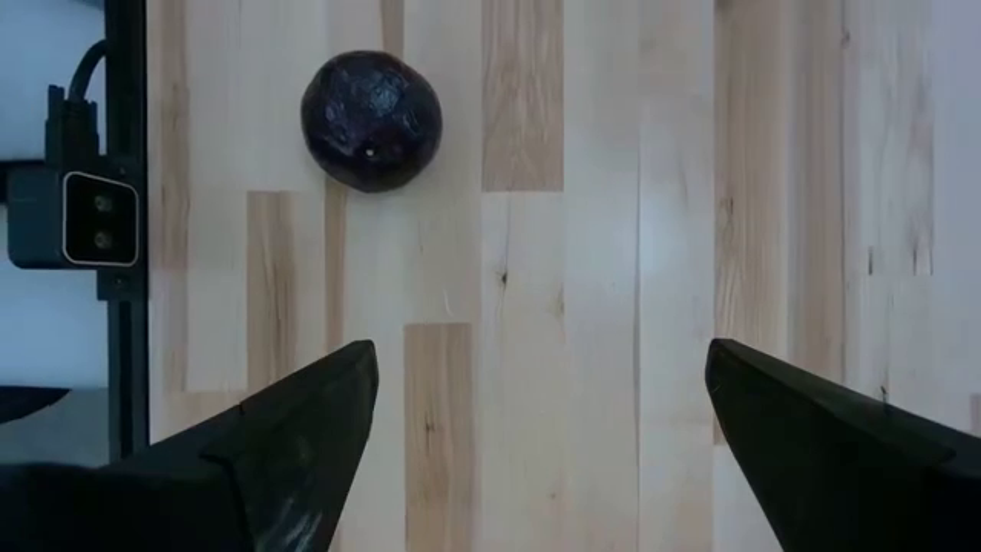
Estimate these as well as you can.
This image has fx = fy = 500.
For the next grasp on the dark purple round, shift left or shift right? Left.
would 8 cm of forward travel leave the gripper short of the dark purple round Yes.
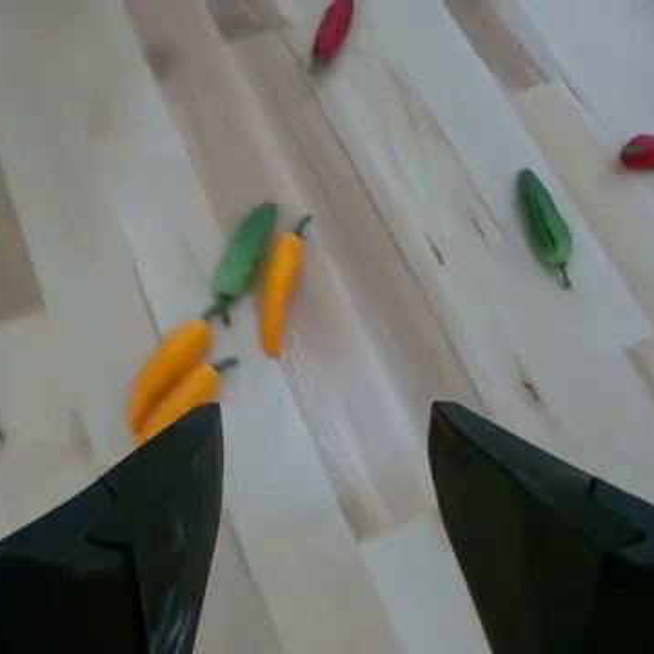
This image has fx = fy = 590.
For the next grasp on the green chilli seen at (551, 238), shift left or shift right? Right.
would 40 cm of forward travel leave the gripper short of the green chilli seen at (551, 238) No.
